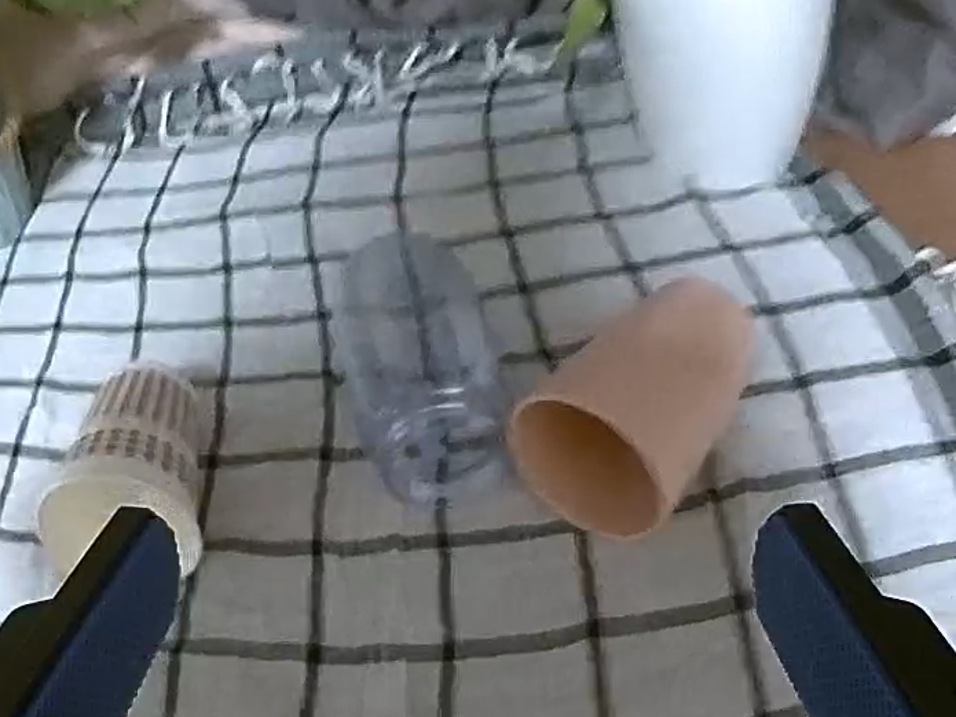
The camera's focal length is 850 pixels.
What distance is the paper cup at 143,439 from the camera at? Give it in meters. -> 0.342 metres
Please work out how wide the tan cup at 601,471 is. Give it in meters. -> 0.066 metres
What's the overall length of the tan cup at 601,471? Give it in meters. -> 0.123 metres
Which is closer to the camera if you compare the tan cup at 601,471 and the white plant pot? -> the tan cup
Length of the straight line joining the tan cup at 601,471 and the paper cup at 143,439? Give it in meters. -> 0.196 metres
